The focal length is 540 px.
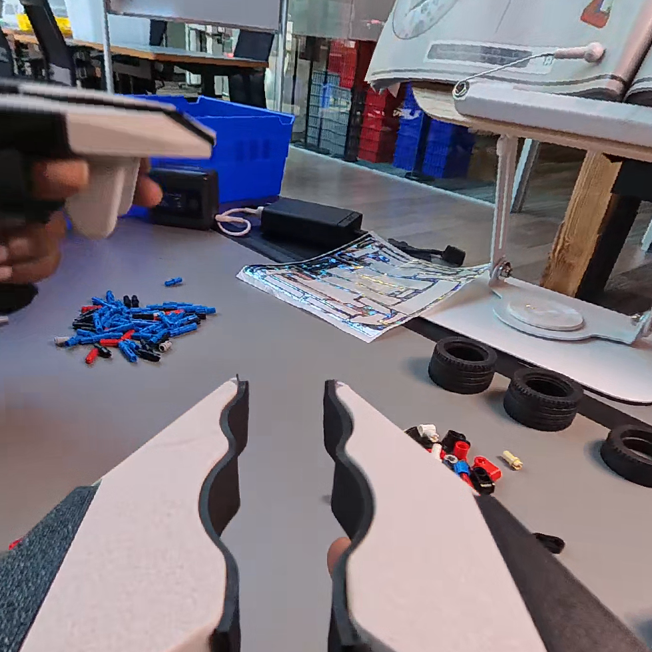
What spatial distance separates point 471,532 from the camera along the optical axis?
0.083 m

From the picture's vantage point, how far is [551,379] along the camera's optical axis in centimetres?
35.8

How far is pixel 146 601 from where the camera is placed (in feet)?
0.218

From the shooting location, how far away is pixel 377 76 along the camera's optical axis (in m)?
0.527

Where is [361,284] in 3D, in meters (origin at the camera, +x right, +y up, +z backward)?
(0.032, 0.033, -0.535)

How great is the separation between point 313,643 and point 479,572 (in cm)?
13.8

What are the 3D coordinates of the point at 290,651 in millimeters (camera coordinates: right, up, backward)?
(-13, -121, -178)

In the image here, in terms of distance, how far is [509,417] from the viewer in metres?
0.345

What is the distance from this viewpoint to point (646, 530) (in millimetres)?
263

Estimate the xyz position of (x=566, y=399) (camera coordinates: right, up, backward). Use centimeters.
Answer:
(14.3, -4.8, -33.0)

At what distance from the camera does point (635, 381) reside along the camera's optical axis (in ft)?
1.328

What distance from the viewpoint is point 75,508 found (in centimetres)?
8.3

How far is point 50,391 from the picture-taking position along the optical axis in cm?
31.4
